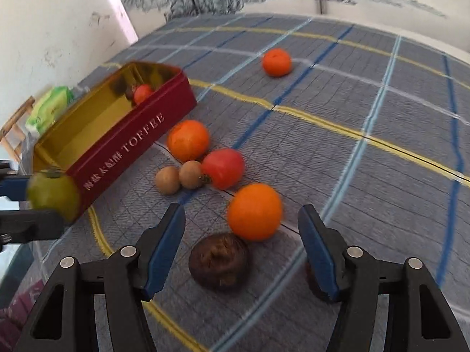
Query: Mirror this picture across its horizontal midline: is the green packet at x=61, y=97 now right or left of centre?
Result: Left
Query: Suppose a coordinate system puts the dark brown fruit at x=220, y=257 at a higher x than the green packet at x=61, y=97. Toward which image side, right or left, does x increase?
Result: Right
